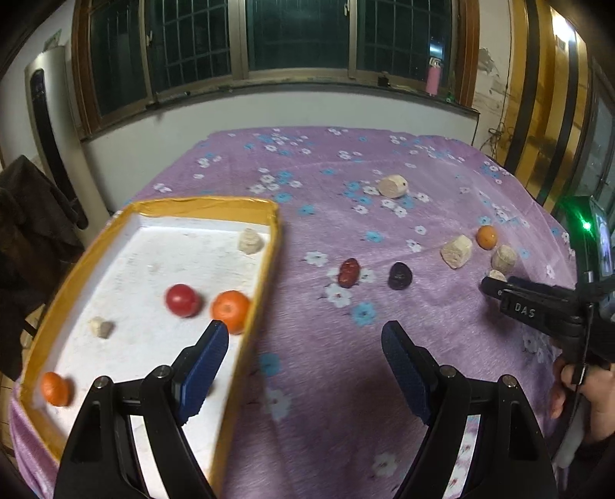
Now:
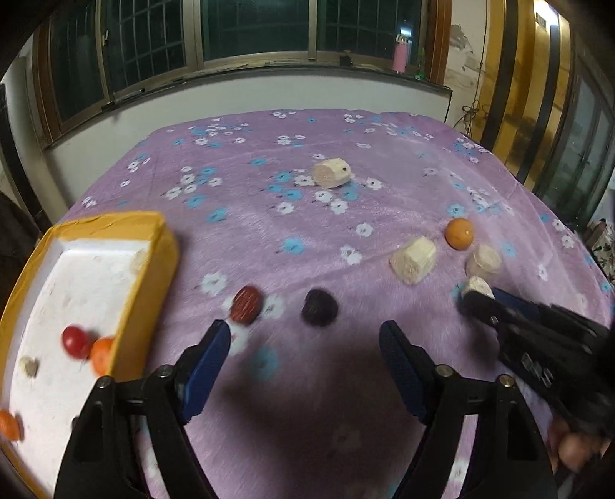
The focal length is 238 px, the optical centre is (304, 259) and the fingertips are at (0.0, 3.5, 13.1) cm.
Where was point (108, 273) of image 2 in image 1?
[206, 248]
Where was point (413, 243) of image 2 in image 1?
[457, 239]
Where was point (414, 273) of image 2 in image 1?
[459, 259]
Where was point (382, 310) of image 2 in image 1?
[438, 283]
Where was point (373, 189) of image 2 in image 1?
[423, 201]
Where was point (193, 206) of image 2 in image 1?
[281, 201]
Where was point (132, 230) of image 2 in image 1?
[238, 212]
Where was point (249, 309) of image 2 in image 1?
[352, 276]
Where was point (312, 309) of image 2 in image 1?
[397, 276]
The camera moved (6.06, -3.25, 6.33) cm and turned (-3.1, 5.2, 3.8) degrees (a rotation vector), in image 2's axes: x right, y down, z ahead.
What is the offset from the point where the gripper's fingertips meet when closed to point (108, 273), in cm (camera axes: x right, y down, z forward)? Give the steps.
In image 1: (206, 248)
Lens distortion: too large to triangulate
Depth: about 17.2 cm
Right of the camera: about -19.0 cm
Down from the camera: about 1.4 cm
From the fingertips = (right, down, depth) - fingertips = (-19.0, 1.4, 17.2) - (0.0, 3.5, 13.1) = (-19.0, -2.1, 4.1) cm
Between the fingers? no
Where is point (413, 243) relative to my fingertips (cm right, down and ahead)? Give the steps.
In image 1: (457, 239)
Lens distortion: too large to triangulate
Depth: about 16.4 cm
Right of the camera: about 8.1 cm
Down from the camera: about -1.2 cm
From the fingertips = (right, down, depth) - fingertips = (8.1, -1.2, 16.4) - (0.0, 3.5, 13.1) = (8.1, -4.7, 3.3) cm
Between the fingers? no
